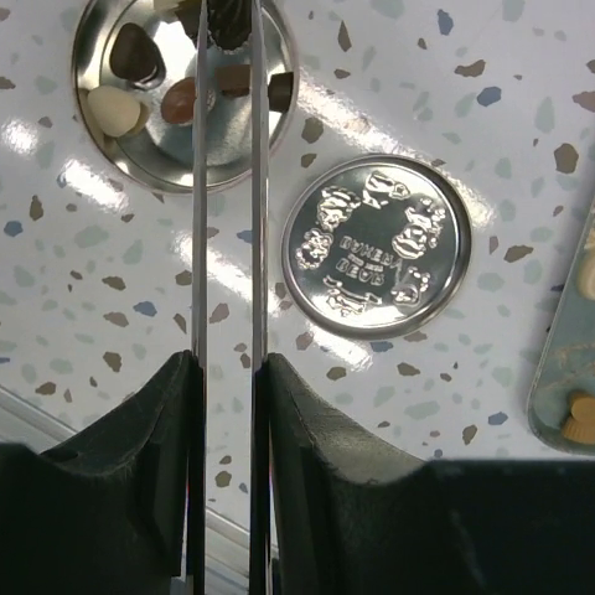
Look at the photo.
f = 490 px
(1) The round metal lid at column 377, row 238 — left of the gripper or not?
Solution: no
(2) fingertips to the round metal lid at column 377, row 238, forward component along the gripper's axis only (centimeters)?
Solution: 18.8 centimeters
